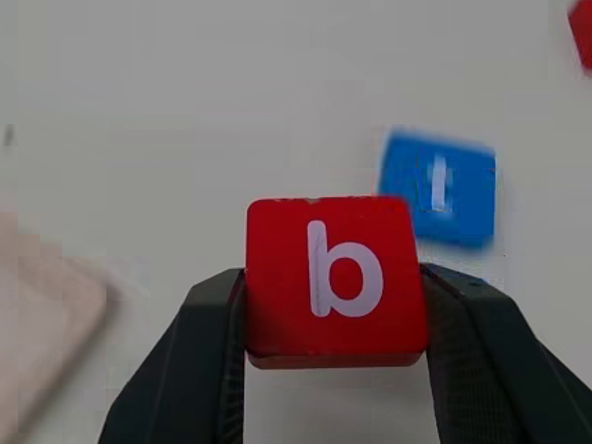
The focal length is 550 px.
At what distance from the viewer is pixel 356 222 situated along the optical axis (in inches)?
3.93

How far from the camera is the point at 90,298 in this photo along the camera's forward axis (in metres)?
0.135

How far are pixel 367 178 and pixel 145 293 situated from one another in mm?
70

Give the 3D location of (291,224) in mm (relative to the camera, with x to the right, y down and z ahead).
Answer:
(-1, 0, 100)

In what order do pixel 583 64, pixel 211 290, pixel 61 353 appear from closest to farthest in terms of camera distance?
1. pixel 211 290
2. pixel 61 353
3. pixel 583 64

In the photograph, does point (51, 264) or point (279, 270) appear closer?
point (279, 270)

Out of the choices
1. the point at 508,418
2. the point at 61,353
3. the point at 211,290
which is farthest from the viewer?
the point at 61,353

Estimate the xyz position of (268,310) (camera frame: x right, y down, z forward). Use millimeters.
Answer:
(-5, 15, 92)

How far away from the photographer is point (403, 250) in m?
0.097

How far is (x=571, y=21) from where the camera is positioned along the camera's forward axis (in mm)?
194

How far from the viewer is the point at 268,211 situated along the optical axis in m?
0.101

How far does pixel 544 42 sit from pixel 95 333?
174 mm

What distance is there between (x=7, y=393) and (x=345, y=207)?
0.090 meters

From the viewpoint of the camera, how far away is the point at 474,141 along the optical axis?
16.8 centimetres

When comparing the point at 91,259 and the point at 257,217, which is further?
the point at 91,259

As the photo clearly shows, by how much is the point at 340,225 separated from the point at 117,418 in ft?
0.172

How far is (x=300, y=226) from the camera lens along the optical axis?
0.326 feet

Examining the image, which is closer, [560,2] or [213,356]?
[213,356]

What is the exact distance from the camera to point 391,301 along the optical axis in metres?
0.093

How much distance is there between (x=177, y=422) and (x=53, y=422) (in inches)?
3.00

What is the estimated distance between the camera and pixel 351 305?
92 mm

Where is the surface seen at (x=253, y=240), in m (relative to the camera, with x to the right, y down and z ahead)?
(-0.008, 0.003, 0.098)
